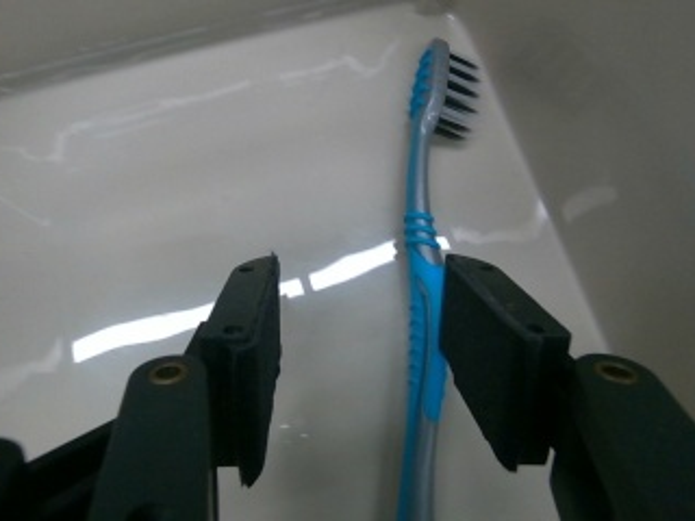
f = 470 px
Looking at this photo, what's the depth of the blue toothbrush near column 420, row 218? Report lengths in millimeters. 131 mm
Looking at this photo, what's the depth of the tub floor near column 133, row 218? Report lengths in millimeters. 130 mm
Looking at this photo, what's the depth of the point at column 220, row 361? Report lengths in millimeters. 68 mm
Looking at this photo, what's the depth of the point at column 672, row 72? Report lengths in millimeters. 92 mm
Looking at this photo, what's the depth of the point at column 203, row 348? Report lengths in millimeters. 69 mm
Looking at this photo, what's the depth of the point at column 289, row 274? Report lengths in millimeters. 128 mm
